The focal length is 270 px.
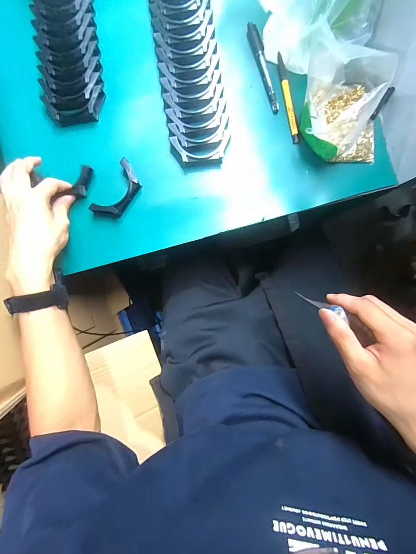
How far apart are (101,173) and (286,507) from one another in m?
0.478

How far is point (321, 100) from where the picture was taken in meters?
0.391

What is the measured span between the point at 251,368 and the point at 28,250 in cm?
37.2

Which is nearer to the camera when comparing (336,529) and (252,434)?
(336,529)

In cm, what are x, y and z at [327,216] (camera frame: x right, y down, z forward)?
(33.8, -17.3, 75.8)

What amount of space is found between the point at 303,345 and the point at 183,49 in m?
0.504

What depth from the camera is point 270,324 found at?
19.56 inches

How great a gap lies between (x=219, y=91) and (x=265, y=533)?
0.526 m

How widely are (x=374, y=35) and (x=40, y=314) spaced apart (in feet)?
1.949

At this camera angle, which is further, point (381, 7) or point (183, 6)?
point (183, 6)

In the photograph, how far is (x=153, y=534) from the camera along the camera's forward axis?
0.718 feet

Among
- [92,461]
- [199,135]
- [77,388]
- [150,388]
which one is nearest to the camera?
[92,461]

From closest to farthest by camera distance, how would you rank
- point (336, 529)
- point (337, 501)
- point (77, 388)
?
1. point (336, 529)
2. point (337, 501)
3. point (77, 388)

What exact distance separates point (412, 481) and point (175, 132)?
503 mm

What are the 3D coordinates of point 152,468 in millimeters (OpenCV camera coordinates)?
(-61, 211, 294)

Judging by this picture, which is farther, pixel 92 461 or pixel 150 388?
pixel 150 388

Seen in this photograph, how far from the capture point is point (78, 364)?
0.349 metres

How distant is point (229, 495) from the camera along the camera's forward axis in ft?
0.869

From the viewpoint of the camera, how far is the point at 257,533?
228mm

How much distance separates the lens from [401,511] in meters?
0.240

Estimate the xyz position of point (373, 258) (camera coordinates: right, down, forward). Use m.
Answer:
(0.591, -0.067, 0.951)

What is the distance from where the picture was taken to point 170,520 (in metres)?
0.234

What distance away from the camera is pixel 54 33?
1.330ft
